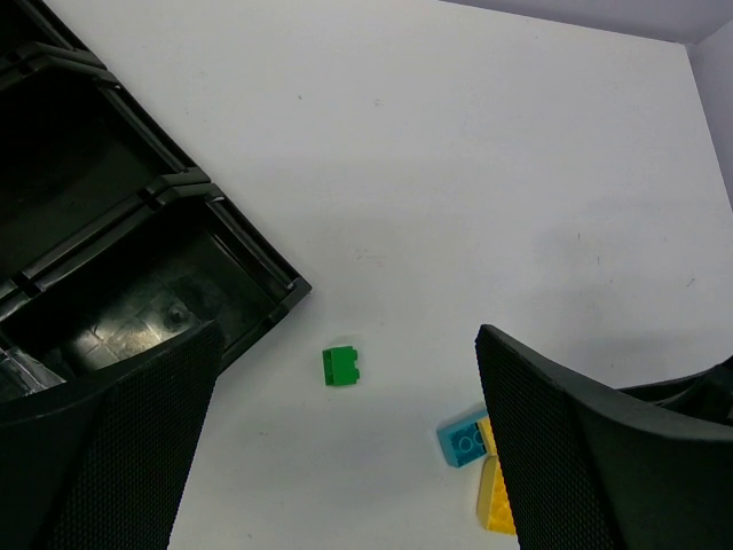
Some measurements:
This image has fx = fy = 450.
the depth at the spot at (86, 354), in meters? 0.337
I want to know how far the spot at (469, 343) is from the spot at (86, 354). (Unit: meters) 0.330
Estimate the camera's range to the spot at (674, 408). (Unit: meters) 0.259
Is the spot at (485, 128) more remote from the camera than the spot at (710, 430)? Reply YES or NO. YES
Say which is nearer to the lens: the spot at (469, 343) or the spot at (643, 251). spot at (469, 343)
